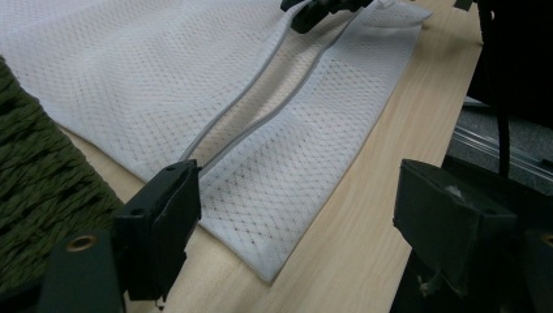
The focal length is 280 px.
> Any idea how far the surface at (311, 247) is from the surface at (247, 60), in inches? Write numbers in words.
Eight inches.
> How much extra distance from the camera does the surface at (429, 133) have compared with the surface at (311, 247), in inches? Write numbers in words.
Three inches.
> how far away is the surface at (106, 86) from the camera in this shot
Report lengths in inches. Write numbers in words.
Ten inches.
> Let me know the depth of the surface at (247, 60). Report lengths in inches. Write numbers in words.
Eleven inches.
